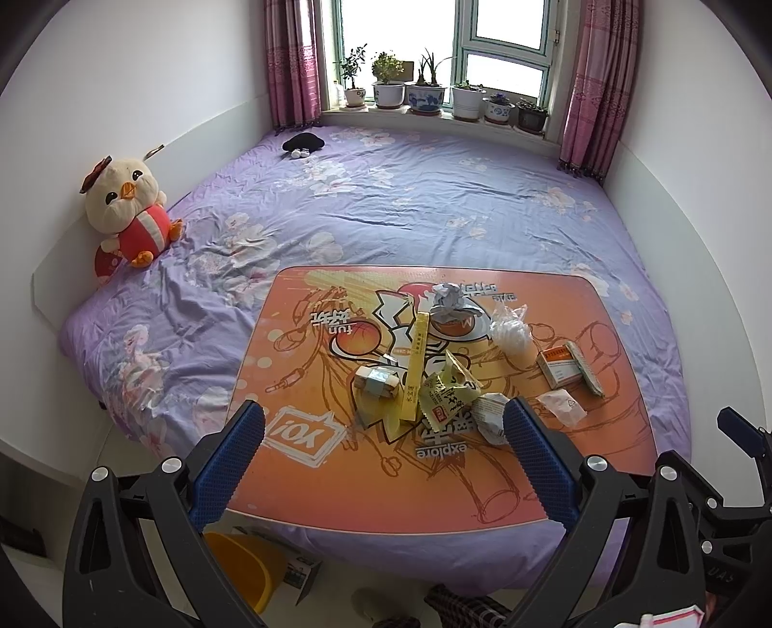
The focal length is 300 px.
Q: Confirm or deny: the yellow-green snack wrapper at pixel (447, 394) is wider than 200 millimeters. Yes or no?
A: No
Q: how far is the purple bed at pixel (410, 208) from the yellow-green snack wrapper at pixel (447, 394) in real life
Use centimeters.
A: 90.2 centimeters
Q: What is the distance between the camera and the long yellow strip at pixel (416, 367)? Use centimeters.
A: 34.2 centimeters
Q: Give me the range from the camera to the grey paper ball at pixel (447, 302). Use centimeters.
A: 37.9 centimeters
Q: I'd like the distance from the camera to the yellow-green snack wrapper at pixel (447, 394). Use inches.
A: 11.4 inches
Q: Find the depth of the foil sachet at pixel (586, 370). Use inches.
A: 12.6 inches
